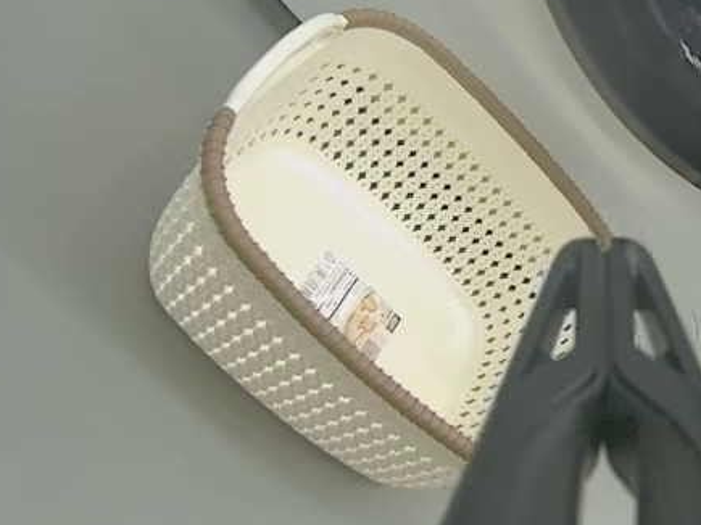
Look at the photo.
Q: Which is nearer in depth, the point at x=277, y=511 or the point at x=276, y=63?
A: the point at x=276, y=63
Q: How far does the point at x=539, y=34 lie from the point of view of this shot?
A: 50.3 cm
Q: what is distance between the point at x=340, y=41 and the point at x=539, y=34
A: 12.9 cm
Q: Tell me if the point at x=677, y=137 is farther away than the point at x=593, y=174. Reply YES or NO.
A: NO
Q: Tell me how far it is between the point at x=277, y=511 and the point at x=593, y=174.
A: 29.6 cm
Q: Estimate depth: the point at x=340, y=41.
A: 50.2 cm
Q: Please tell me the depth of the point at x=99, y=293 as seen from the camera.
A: 50.8 cm
